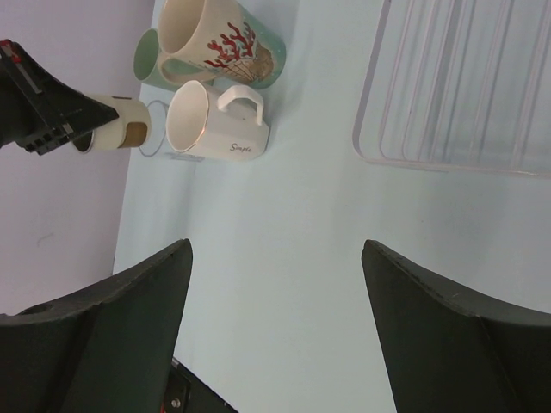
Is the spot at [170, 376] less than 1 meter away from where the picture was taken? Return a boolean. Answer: True
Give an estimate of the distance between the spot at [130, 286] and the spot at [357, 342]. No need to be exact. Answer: Looks like 30 centimeters.
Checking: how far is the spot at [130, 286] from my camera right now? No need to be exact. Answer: 9 centimeters from the camera.
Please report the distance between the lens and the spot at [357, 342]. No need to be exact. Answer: About 34 centimeters from the camera.
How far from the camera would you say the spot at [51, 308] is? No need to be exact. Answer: Approximately 8 centimeters.
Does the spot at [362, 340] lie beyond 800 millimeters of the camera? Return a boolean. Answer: False
